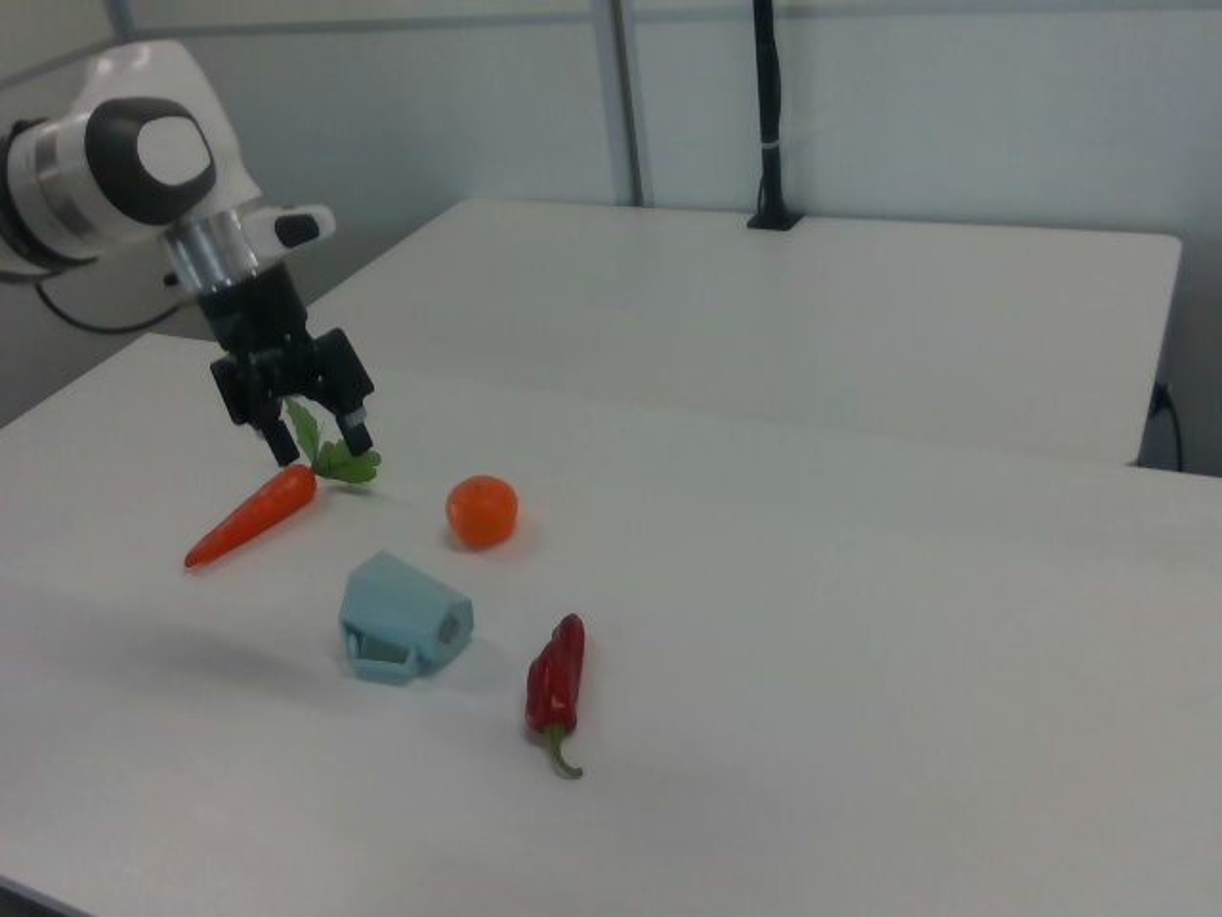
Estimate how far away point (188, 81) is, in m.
0.867
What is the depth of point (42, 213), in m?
0.796
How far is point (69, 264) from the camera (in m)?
0.847
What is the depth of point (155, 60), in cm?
84.9
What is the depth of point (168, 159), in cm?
80.9
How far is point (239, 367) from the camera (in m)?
0.977
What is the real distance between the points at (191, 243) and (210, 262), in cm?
1.9
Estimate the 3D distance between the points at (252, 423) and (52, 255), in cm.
22.7
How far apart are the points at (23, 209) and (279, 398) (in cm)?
24.6
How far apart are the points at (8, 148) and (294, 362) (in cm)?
25.1
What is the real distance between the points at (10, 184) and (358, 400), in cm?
28.8
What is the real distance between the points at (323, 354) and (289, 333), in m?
0.037
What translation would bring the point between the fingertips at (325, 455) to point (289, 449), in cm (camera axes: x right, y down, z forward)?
-3.8, -0.5, 2.3
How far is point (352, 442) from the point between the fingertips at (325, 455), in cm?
5.2
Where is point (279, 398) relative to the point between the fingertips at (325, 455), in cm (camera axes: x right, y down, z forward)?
-3.2, -4.8, -2.4
